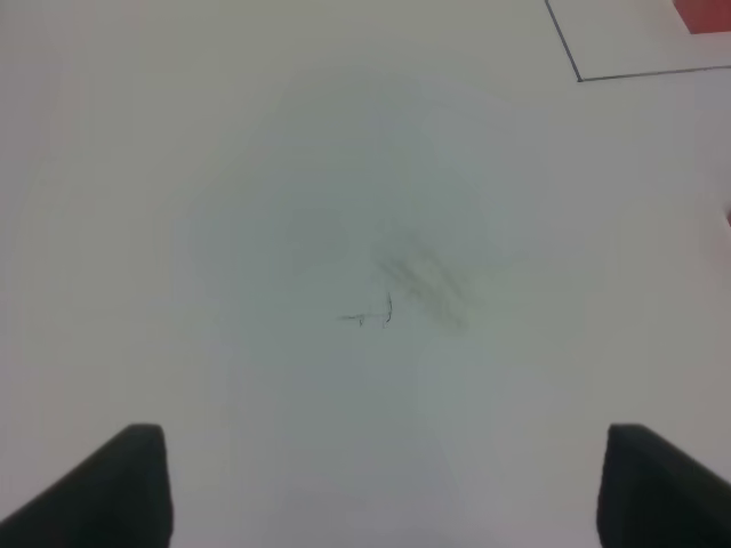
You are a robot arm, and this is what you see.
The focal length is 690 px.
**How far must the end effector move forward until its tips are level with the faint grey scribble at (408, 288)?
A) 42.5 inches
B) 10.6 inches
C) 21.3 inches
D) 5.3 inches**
B

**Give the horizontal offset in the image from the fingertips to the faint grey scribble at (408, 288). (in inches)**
0.8 inches to the right

